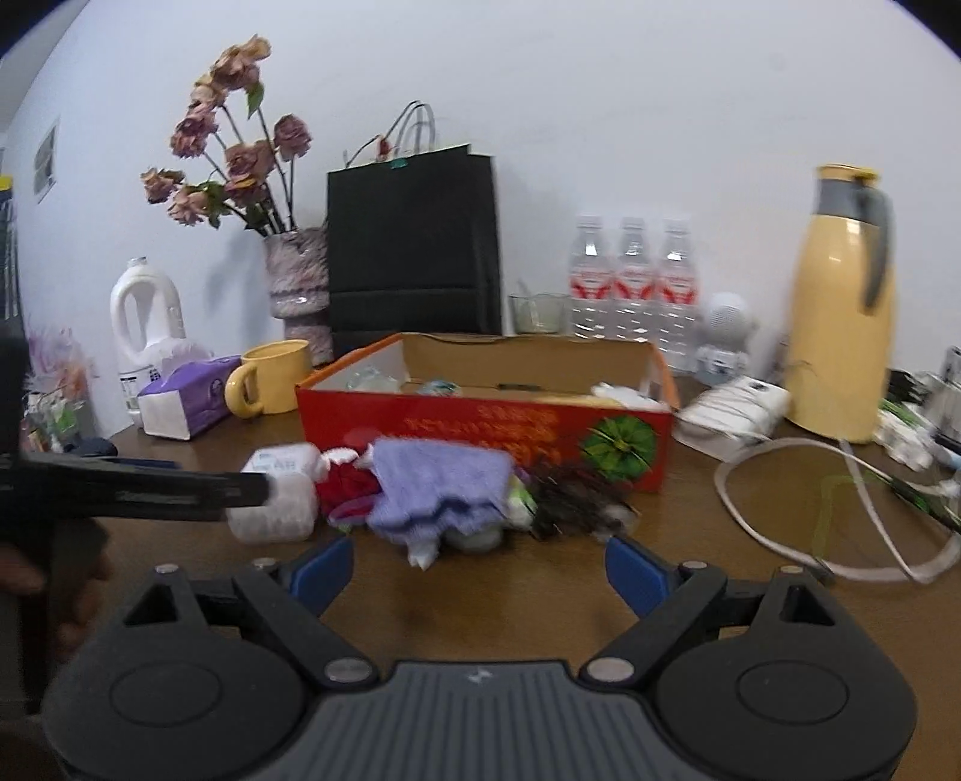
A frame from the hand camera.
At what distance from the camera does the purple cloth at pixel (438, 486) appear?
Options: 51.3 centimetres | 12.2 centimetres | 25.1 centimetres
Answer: 25.1 centimetres
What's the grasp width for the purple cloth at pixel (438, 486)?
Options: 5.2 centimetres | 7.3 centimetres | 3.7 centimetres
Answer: 7.3 centimetres
